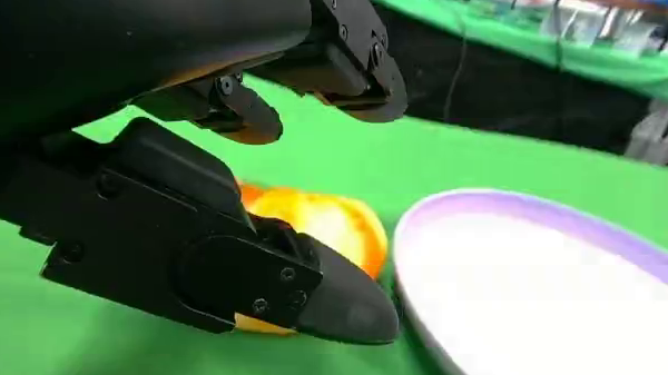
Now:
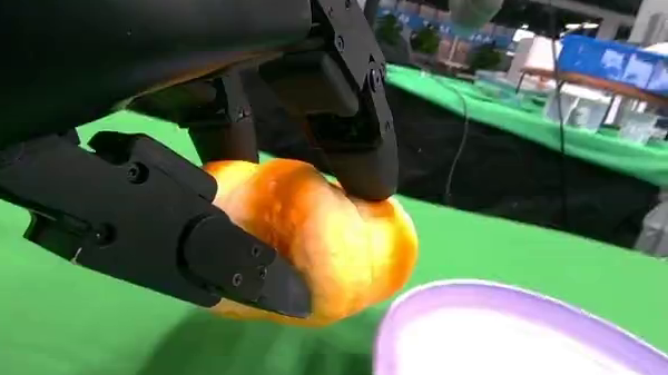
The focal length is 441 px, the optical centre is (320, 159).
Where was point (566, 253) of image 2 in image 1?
[564, 162]
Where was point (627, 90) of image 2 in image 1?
[625, 1]
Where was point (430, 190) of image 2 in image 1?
[430, 111]
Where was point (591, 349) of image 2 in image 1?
[589, 242]
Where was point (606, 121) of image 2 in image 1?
[601, 34]
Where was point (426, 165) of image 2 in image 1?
[425, 87]
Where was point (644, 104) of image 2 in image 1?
[640, 14]
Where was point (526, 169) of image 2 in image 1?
[522, 86]
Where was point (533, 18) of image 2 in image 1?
out of view
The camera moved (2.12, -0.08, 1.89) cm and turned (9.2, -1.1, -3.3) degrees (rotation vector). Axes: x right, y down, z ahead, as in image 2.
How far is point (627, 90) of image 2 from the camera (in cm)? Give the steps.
Match in image 1: (625, 1)
Lens distortion: small
Corrected for the turn = (625, 1) rotated by (-9.2, 1.1, 3.3) degrees = (632, 93)
Shift in x = 632 - 627 = 5 px, too small to triangulate
Estimated depth: about 86.1 cm
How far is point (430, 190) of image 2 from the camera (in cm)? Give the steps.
Match in image 1: (430, 111)
Lens distortion: small
Corrected for the turn = (430, 111) rotated by (-9.2, 1.1, 3.3) degrees = (439, 189)
Shift in x = 439 - 430 = 9 px, too small to triangulate
Estimated depth: about 85.8 cm
